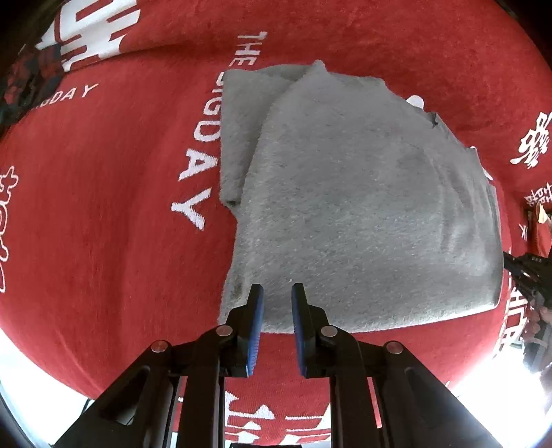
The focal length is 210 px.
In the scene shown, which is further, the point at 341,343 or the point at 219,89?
the point at 219,89

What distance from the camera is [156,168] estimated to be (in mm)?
159

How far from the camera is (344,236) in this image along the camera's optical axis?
0.144 metres

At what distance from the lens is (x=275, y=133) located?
0.148 meters

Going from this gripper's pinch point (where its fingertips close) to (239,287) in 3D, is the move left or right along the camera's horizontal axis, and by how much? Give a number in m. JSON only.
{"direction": "left", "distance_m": 0.023}

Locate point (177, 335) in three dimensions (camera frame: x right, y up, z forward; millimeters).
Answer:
(-76, -77, 136)

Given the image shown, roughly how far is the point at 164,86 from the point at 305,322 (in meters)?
0.261

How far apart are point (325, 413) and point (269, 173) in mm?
212

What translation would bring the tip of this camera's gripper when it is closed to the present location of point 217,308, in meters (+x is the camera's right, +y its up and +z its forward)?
(-0.043, -0.020, 0.012)

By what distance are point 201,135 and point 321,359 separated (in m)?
0.187

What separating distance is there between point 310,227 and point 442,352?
0.215 m

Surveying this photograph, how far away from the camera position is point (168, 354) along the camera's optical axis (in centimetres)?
6.2

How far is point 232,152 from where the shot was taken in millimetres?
155

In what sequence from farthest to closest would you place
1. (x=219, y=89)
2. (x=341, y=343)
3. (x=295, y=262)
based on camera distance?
1. (x=219, y=89)
2. (x=295, y=262)
3. (x=341, y=343)

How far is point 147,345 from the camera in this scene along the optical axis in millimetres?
132

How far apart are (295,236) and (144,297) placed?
0.127 metres

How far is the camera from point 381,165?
0.159 meters

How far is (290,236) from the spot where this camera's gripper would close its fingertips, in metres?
0.035

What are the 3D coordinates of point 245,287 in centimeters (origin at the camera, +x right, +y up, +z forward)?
(-2.0, -3.3, 12.6)

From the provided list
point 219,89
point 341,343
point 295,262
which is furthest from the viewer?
point 219,89

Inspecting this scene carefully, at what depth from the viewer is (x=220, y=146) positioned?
0.161 metres

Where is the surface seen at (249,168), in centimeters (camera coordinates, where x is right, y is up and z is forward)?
(-2.0, 4.7, 14.5)

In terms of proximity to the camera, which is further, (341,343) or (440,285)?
(440,285)

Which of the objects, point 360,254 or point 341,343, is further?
point 360,254

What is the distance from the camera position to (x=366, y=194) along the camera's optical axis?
0.150 m

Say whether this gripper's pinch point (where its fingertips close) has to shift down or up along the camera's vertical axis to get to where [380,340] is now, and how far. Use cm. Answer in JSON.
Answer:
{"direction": "down", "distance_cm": 5.4}

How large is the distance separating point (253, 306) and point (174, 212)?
0.345ft
